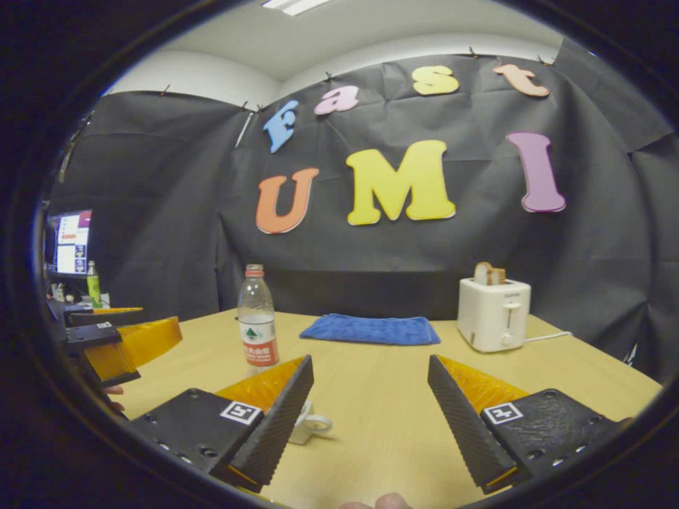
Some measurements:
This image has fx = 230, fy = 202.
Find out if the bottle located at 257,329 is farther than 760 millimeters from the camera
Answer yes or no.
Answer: No
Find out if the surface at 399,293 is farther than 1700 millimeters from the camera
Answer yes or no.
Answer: No
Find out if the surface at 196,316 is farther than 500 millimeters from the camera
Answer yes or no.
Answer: Yes
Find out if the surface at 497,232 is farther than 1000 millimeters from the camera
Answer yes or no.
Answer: No
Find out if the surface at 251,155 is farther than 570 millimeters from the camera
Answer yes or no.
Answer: Yes
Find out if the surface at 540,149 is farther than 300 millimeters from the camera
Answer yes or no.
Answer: Yes
